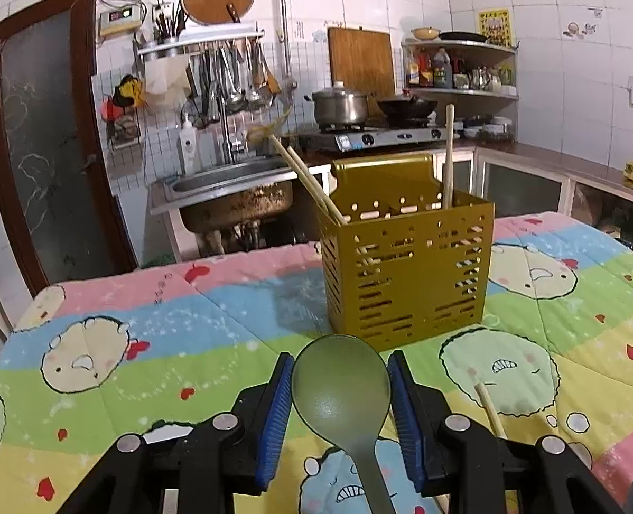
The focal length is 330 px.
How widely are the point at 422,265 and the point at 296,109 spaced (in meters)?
1.517

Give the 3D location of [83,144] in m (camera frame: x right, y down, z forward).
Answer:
(-1.078, -0.535, 1.156)

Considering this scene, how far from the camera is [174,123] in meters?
1.335

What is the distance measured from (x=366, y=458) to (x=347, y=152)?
1.291 metres

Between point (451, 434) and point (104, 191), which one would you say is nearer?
point (451, 434)

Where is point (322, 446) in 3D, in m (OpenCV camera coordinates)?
(0.003, 0.137, 0.208)

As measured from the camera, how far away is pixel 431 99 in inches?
74.79

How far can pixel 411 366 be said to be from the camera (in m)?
0.268

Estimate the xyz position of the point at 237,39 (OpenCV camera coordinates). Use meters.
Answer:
(-0.392, -1.041, 1.276)

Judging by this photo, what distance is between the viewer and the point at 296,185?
50.57 inches

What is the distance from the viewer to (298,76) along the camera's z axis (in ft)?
4.981

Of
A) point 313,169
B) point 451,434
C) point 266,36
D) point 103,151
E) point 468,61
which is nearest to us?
point 451,434

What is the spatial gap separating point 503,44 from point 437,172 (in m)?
1.207

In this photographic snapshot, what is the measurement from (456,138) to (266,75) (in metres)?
1.124

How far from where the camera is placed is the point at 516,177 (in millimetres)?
1346

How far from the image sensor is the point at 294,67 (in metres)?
1.489

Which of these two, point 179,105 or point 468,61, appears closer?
point 179,105

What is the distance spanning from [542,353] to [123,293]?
0.540 m

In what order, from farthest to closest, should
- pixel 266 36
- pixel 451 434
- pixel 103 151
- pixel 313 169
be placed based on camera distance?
pixel 266 36, pixel 103 151, pixel 313 169, pixel 451 434

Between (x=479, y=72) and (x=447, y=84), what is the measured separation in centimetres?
22.7

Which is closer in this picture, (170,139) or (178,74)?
(178,74)

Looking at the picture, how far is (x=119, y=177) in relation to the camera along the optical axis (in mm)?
1297

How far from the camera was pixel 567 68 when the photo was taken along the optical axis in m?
1.243
